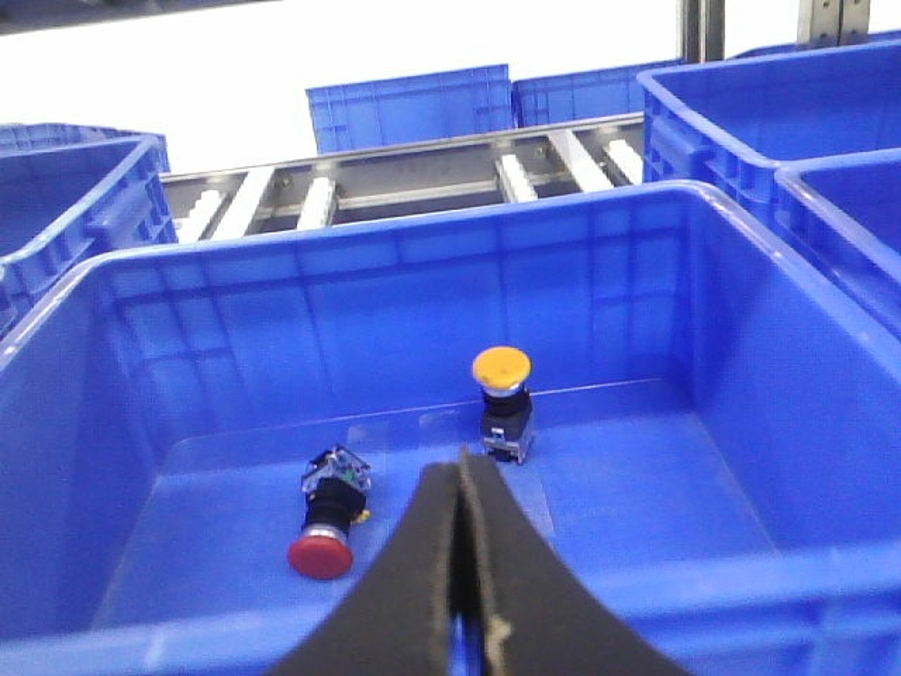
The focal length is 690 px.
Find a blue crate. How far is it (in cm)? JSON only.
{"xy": [448, 104], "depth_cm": 148.4}
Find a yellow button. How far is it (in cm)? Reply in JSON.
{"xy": [501, 366], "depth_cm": 45.8}
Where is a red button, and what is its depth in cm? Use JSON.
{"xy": [320, 556], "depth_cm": 42.0}
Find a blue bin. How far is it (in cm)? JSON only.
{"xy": [708, 475], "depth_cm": 46.5}
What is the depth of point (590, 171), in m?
0.958
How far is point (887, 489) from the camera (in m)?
0.295
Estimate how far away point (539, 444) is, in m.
0.507
